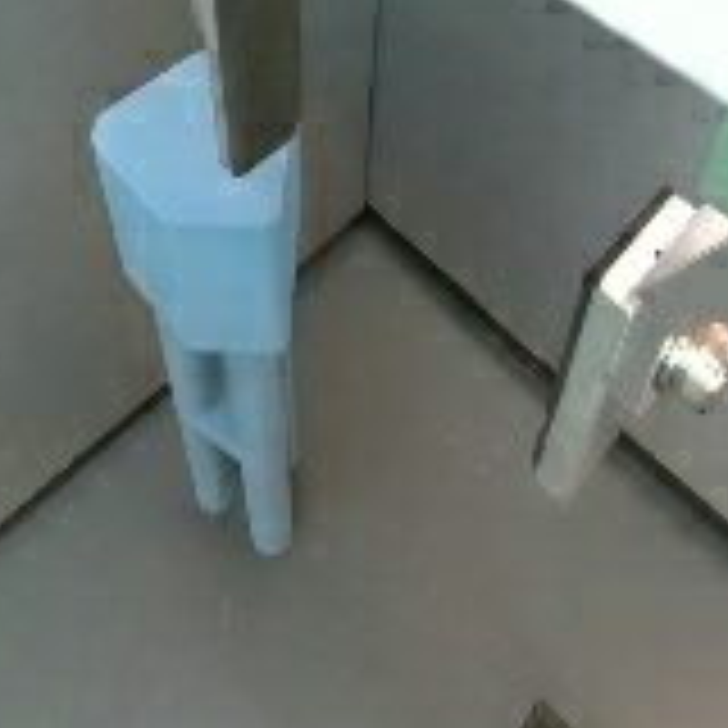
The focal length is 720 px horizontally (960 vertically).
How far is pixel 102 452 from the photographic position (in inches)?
13.34

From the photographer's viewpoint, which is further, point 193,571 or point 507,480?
point 507,480

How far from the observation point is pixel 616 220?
34.5 cm

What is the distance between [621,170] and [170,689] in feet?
0.886

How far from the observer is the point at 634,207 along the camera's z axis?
0.341 m

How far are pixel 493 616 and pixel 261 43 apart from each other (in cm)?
21.0

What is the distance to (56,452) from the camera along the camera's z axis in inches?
12.71

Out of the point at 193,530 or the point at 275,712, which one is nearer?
the point at 275,712

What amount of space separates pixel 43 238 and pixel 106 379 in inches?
2.18

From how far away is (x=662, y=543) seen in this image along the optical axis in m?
0.320

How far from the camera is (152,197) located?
0.201m

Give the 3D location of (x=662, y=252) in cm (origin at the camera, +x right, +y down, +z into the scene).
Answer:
(4.4, -1.2, 10.6)

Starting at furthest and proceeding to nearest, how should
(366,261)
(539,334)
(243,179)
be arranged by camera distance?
(366,261)
(539,334)
(243,179)

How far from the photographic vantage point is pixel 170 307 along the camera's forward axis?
21.7cm

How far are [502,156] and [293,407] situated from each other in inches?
5.91

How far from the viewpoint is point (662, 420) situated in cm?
32.8

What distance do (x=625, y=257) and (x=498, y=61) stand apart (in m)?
0.294

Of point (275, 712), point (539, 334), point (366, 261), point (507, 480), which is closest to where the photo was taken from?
point (275, 712)

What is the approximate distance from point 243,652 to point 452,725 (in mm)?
88

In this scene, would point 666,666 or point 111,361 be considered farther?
point 111,361

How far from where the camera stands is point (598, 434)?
4.99 inches

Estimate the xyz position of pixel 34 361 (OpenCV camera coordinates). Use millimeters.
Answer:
(-149, -1, 318)

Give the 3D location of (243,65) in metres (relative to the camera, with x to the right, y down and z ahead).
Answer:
(-0.026, -0.048, 0.156)
